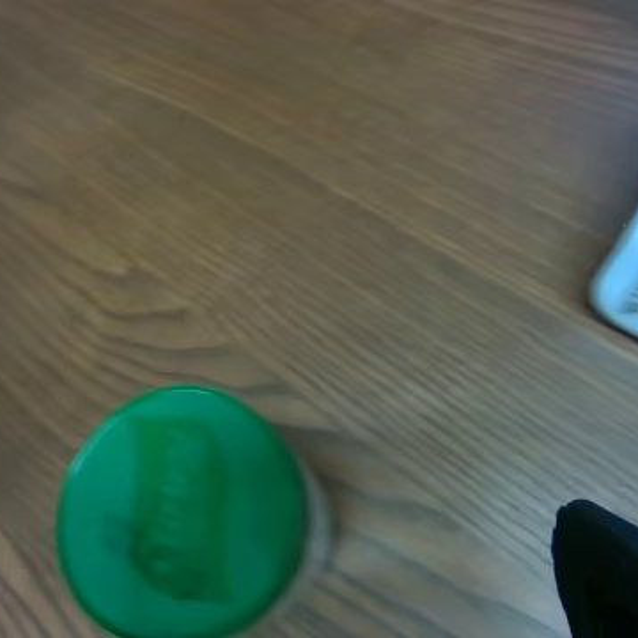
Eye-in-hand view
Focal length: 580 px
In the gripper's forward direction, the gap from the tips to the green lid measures 4.0 cm.
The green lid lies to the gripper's left.
